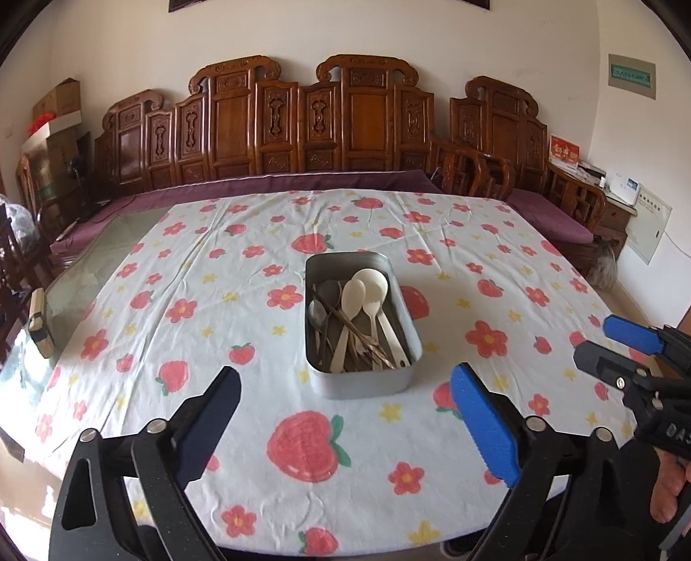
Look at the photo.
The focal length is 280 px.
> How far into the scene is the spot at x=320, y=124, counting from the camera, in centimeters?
122.7 cm, roughly.
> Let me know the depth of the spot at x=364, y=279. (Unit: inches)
The spot at x=364, y=279 sits about 16.0 in away.
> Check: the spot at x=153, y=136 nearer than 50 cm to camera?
No.
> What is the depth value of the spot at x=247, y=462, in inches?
I'd estimate 8.6 in.
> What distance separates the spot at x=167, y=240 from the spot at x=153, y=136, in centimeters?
I'd say 116.7 cm.
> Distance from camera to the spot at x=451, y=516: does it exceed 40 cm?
No.
